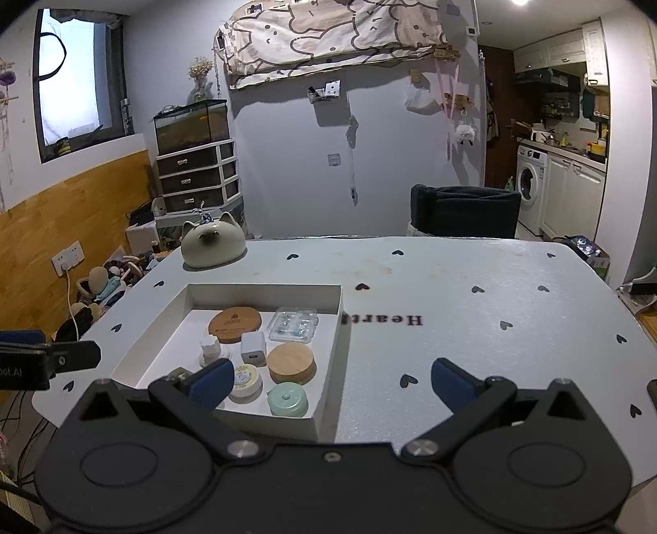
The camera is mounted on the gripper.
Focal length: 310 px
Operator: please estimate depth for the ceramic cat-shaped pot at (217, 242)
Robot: Somewhere near 71.3 cm.
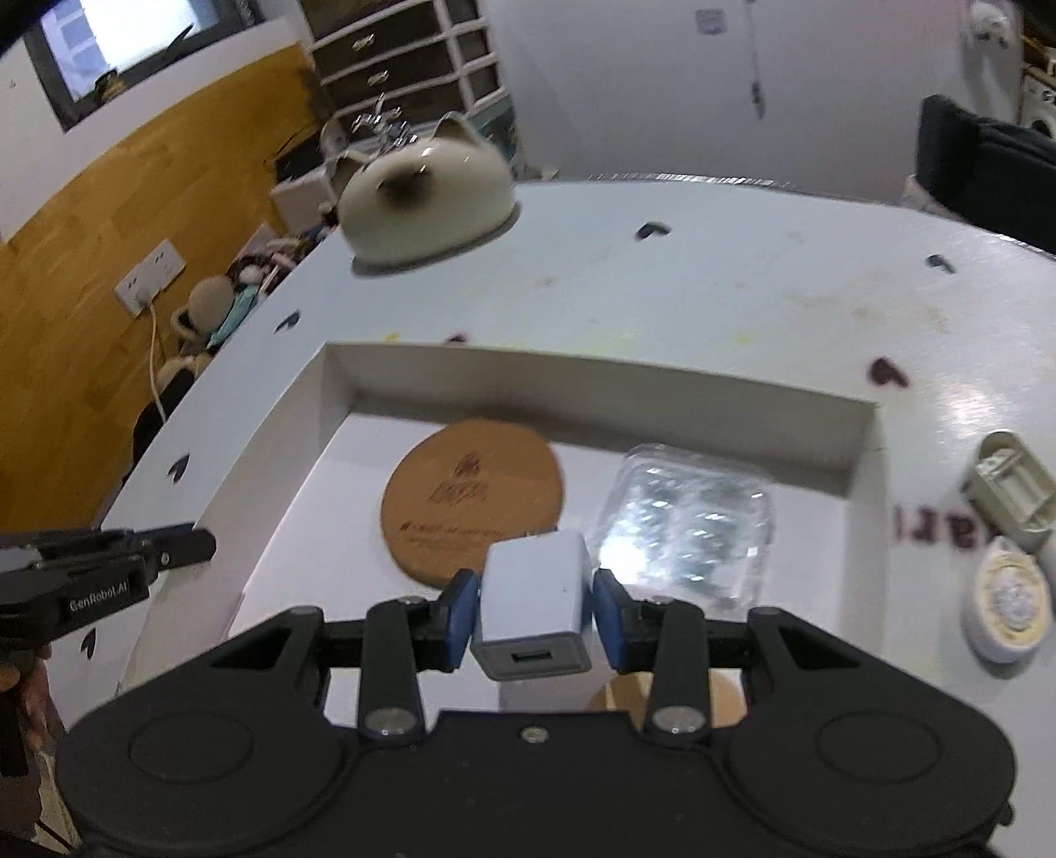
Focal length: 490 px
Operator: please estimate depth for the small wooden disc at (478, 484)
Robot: Somewhere near 24.7 cm.
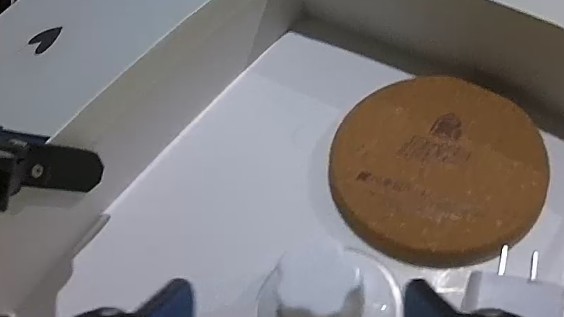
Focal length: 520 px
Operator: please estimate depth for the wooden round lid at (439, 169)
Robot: Somewhere near 21.4 cm.
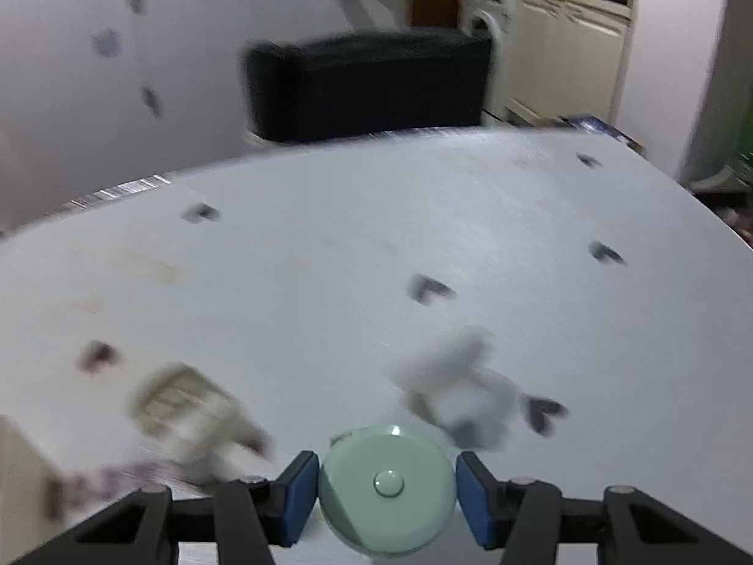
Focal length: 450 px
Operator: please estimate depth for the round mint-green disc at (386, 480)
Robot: Somewhere near 12.4 cm.
